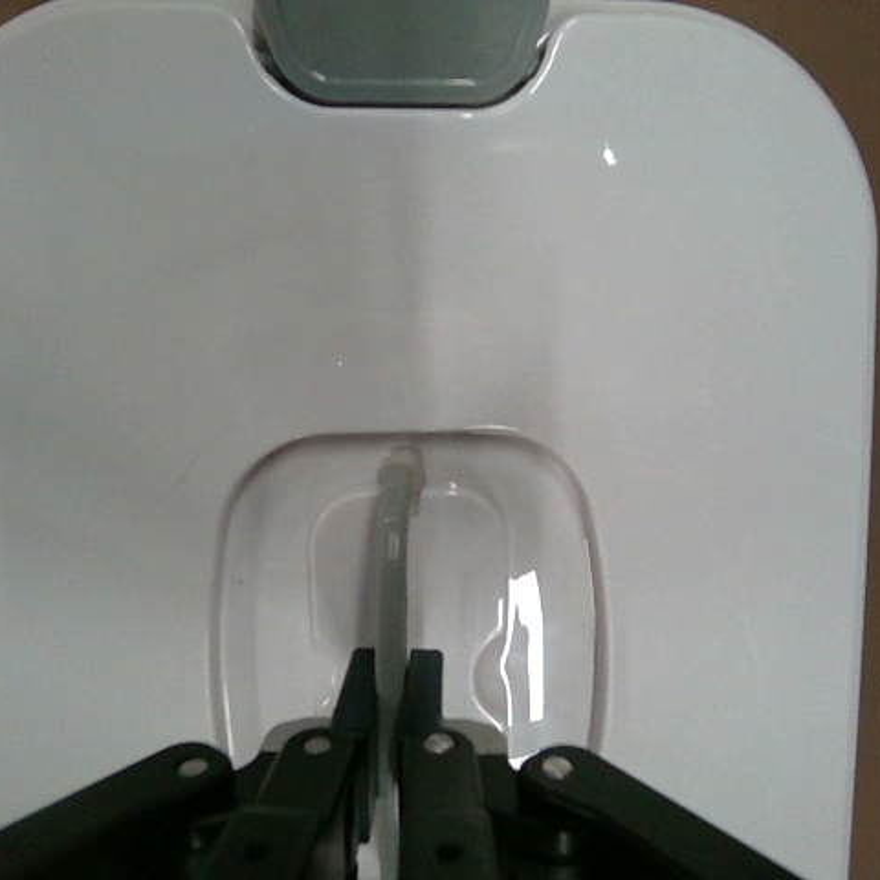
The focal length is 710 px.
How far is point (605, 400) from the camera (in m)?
0.17
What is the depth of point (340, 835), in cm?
10.6
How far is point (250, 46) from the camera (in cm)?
15.4
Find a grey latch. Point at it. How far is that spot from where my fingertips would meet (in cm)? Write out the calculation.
Where the fingertips would meet: at (395, 716), depth ≈ 16.4 cm
Grey latch: at (387, 54), depth ≈ 15.3 cm
Ahead = object depth - fingertip depth = 15.3 - 16.4 = -1.1 cm
Right of the fingertips ≈ -0.1 cm
Down from the fingertips ≈ -14.7 cm
Straight-line distance = sqrt(ahead^2 + right^2 + down^2) = sqrt((-1.1)^2 + (-0.1)^2 + (-14.7)^2) = 14.7 cm
